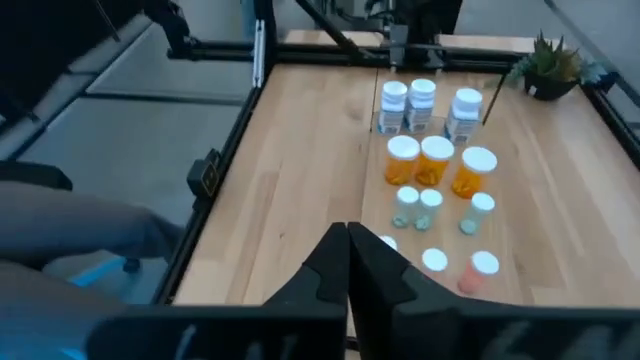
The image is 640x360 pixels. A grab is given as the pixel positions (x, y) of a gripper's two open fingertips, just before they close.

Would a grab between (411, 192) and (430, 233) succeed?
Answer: Yes

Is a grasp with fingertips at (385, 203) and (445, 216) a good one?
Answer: Yes

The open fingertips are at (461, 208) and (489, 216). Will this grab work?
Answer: Yes

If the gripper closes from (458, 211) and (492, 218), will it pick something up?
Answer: Yes

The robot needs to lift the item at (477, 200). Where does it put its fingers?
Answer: [[457, 208], [493, 218]]

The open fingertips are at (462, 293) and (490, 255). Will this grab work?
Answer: Yes

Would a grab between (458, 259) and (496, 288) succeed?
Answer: Yes

